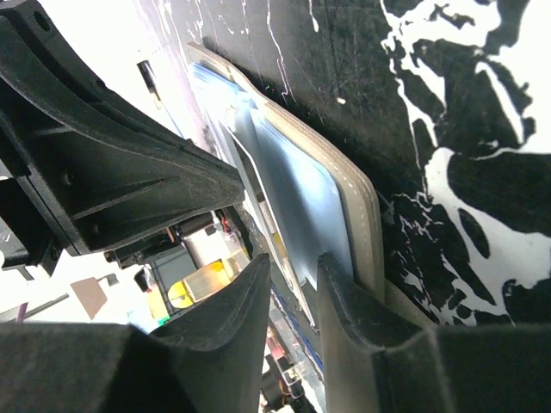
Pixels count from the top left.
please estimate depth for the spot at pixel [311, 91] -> around 10.1 centimetres
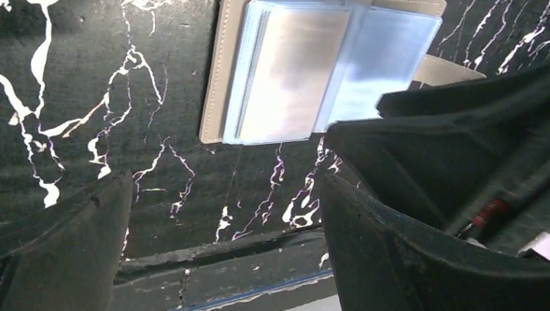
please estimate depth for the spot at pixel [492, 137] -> around 16.3 centimetres
